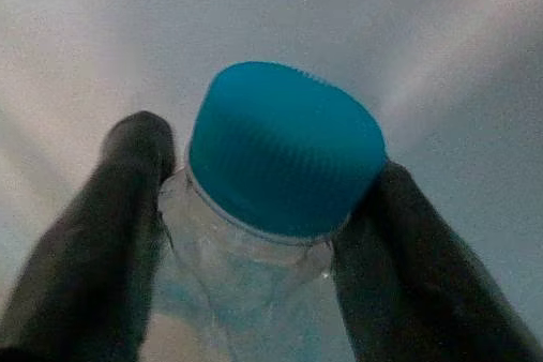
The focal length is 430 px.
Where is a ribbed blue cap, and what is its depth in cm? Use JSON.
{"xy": [287, 151], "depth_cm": 6.7}
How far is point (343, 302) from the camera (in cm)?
7.5
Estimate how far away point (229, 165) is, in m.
0.07
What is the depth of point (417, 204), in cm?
6.7
